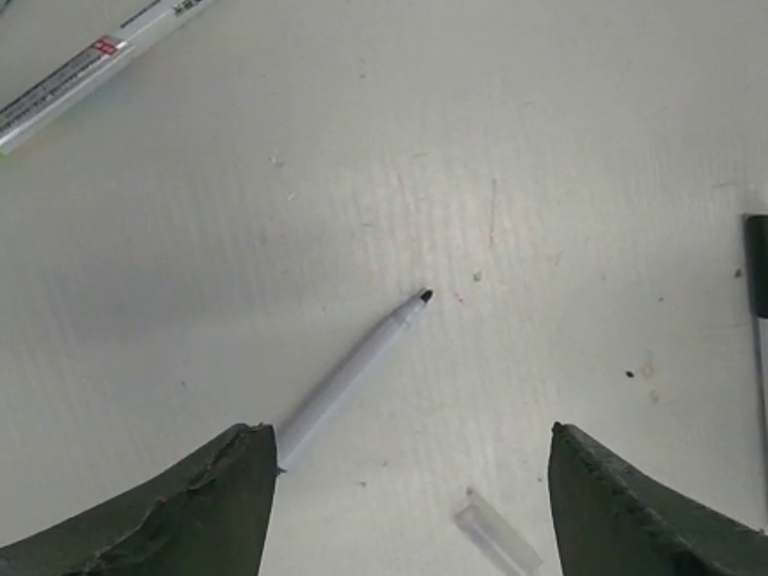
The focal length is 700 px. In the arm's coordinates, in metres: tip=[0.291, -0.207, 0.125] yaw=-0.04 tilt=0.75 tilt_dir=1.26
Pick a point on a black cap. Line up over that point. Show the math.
Black cap: at (760, 227)
Spot straight below the gripper: (342, 358)
Gap right in the image ≈ 0.162 m
Gap up in the image ≈ 0.048 m
Image right, in the arm's axes = (cos(yaw), sin(yaw)) = (cos(-0.04), sin(-0.04)) = (0.999, -0.040)
Image up, in the arm's axes = (-sin(yaw), cos(yaw)) = (0.040, 0.999)
Move = gap right * image right + gap up * image up = 0.162 * (0.999, -0.040) + 0.048 * (0.040, 0.999) = (0.164, 0.041) m
Goal = tip + move = (0.291, -0.207) + (0.164, 0.041) = (0.455, -0.166) m
Length of the move = sqrt(0.164^2 + 0.041^2) = 0.169 m
Lined up already (within 0.02 m)? 0.169 >= 0.02, so no
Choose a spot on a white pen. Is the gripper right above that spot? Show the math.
White pen: at (295, 435)
Spot straight below the gripper: (342, 358)
Gap right in the image ≈ -0.017 m
Gap up in the image ≈ -0.027 m
Image right, in the arm's axes = (cos(yaw), sin(yaw)) = (cos(-0.04), sin(-0.04)) = (0.999, -0.040)
Image up, in the arm's axes = (-sin(yaw), cos(yaw)) = (0.040, 0.999)
Move = gap right * image right + gap up * image up = -0.017 * (0.999, -0.040) + (-0.027) * (0.040, 0.999) = (-0.018, -0.026) m
Goal = tip + move = (0.291, -0.207) + (-0.018, -0.026) = (0.273, -0.233) m
Length of the move = sqrt((-0.018)^2 + (-0.026)^2) = 0.032 m
Lined up (within 0.02 m)? 0.032 >= 0.02, so no
